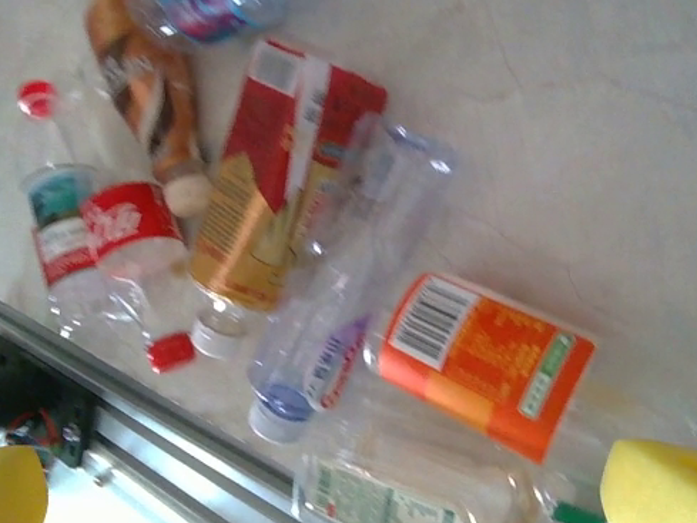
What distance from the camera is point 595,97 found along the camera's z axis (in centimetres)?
25.6

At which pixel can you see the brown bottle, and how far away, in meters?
[148,81], 0.360 meters

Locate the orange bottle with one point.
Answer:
(476,359)

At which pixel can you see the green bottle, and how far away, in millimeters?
(398, 516), 241 millimeters

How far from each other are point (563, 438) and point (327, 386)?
11.3 centimetres

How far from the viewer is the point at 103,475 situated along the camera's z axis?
456mm

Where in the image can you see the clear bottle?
[334,302]

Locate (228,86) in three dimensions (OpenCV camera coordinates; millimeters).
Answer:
(-83, -121, 381)

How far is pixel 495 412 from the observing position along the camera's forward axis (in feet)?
0.719

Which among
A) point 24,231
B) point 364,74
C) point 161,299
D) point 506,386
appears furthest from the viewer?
point 24,231

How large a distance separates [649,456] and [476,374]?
13.8cm

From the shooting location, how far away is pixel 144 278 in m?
0.375

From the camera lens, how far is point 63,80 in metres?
0.476

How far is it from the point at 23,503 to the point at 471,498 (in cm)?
24.3

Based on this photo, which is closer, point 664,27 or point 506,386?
point 506,386

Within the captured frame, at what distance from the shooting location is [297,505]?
0.271 meters

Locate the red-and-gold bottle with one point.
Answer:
(277, 174)

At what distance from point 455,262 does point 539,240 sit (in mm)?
43

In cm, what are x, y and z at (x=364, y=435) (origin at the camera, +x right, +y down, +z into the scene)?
(0.9, 9.9, 31.9)

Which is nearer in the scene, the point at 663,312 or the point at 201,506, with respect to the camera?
the point at 663,312

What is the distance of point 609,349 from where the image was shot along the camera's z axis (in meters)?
0.251

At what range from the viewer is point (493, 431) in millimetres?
224
